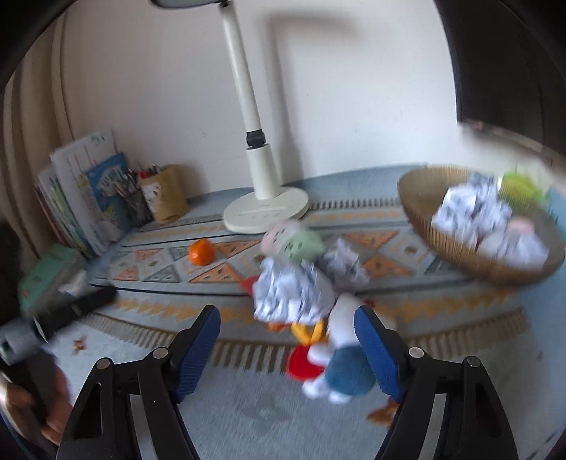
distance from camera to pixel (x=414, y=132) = 34 centimetres
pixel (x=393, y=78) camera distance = 28 centimetres
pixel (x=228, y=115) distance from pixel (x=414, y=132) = 39 centimetres
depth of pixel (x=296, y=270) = 16 centimetres
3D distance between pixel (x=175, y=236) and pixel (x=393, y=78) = 53 centimetres
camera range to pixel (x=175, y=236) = 40 centimetres
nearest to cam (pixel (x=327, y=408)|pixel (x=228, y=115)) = pixel (x=327, y=408)
